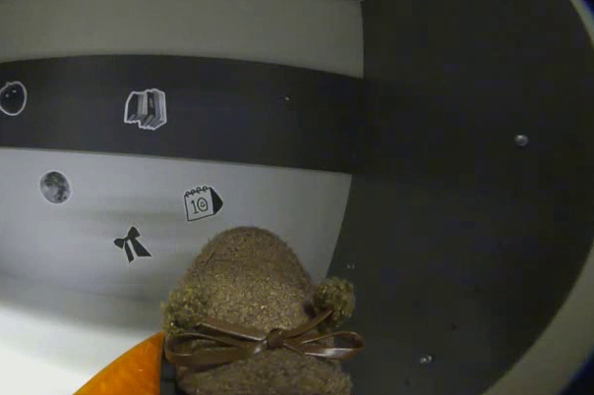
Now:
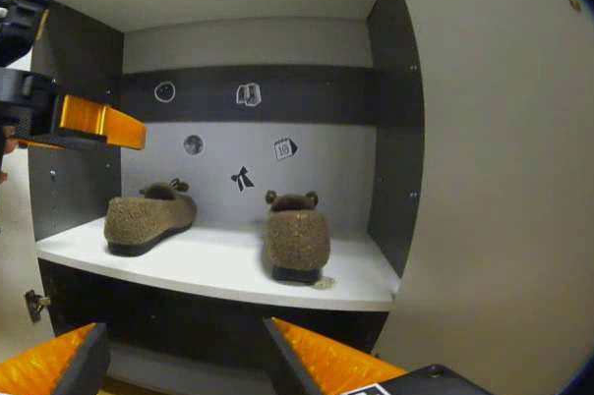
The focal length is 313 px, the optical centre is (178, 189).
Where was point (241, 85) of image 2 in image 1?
[134, 92]
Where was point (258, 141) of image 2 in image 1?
[159, 187]
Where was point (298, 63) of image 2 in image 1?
[238, 58]
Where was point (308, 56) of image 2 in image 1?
[256, 48]
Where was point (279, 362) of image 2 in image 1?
on the gripper
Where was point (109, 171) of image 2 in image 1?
out of view
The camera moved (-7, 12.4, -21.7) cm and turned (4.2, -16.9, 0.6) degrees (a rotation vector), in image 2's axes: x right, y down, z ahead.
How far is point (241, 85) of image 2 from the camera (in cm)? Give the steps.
Same point in image 1: (134, 92)
Lens distortion: too large to triangulate
Depth ≈ 54.5 cm
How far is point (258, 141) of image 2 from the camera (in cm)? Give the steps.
Same point in image 1: (159, 187)
Lens distortion: too large to triangulate
Depth ≈ 54.9 cm
